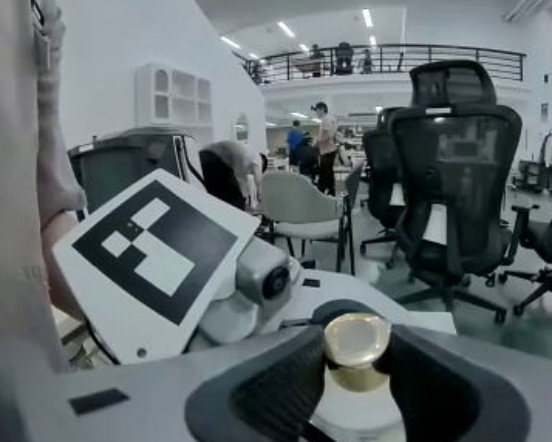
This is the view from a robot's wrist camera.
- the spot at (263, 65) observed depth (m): 6.4
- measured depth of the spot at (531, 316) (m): 0.8
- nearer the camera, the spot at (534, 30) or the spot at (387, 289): spot at (387, 289)
